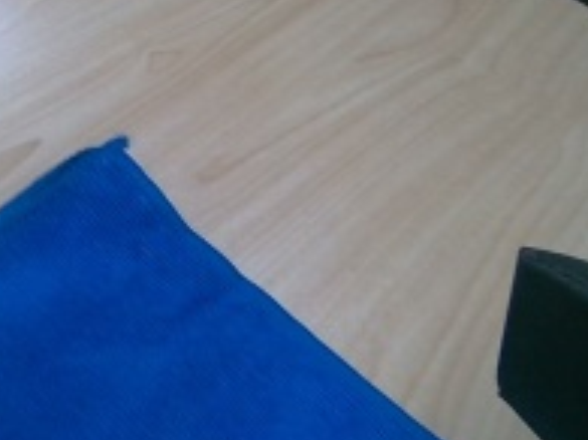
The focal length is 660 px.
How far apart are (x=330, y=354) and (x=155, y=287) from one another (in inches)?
2.38

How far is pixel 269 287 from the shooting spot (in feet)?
0.76

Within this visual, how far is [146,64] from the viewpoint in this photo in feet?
0.92

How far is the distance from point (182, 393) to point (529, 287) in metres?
0.12

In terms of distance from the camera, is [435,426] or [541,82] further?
[541,82]

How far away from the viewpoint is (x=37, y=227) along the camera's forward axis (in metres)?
0.21

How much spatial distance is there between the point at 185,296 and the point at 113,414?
47mm

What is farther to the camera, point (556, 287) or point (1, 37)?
point (1, 37)

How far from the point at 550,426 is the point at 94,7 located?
26.6 centimetres

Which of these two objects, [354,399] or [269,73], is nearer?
[354,399]

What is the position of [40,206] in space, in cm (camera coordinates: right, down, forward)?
(-8.5, -0.5, 21.0)

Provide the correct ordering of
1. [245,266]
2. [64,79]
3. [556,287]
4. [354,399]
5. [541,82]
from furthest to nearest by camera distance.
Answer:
[541,82] → [64,79] → [245,266] → [354,399] → [556,287]

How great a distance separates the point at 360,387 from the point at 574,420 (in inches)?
4.96

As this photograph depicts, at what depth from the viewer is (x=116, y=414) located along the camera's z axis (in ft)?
0.60

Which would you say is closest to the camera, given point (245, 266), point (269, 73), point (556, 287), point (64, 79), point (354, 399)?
point (556, 287)

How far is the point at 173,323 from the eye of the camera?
206mm

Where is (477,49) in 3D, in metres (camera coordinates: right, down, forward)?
(0.091, -0.086, 0.362)

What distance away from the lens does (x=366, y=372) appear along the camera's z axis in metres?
0.22

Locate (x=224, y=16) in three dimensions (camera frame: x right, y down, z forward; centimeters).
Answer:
(-3.4, -9.8, 31.7)

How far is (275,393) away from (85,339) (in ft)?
0.20

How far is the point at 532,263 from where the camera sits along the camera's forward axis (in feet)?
0.32

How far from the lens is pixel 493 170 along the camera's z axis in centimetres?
30.7

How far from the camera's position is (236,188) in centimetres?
25.4
